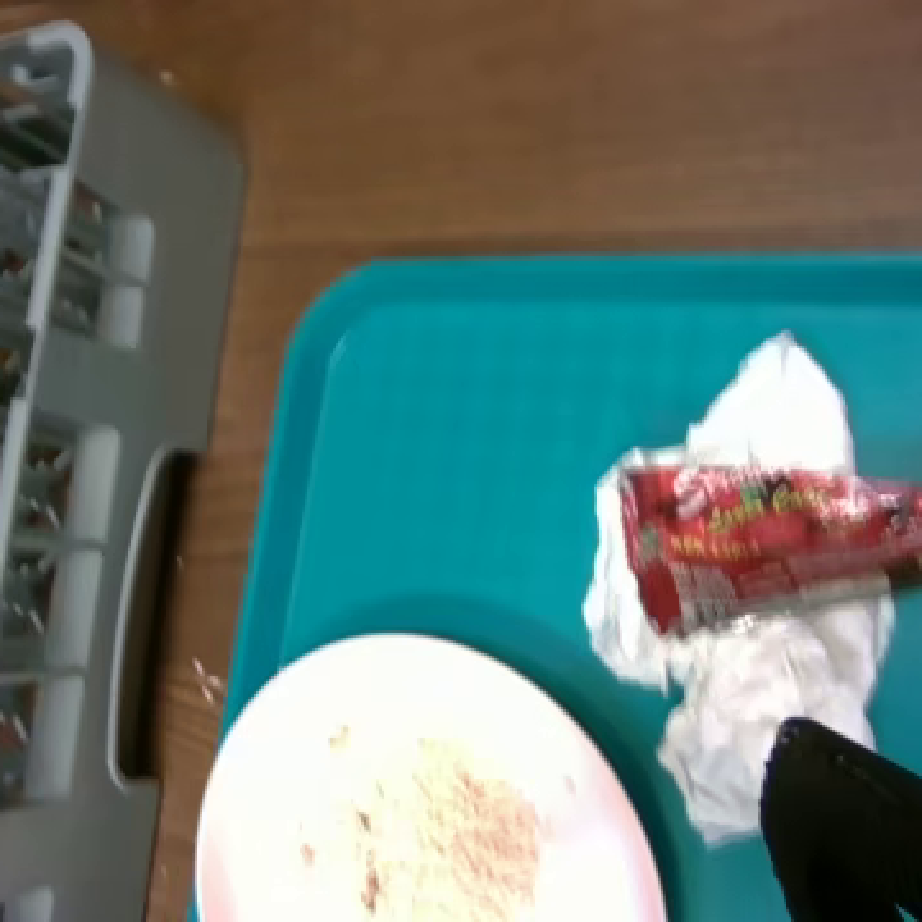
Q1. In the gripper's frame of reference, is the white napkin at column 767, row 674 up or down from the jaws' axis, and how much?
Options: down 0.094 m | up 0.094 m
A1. down 0.094 m

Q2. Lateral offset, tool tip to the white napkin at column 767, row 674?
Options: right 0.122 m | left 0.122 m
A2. right 0.122 m

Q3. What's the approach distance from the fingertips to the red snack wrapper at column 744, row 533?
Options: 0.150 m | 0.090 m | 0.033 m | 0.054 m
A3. 0.150 m

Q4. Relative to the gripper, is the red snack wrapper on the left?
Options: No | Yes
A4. No

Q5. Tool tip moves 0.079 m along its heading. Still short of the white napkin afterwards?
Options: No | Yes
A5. Yes

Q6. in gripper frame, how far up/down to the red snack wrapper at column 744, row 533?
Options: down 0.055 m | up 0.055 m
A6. down 0.055 m

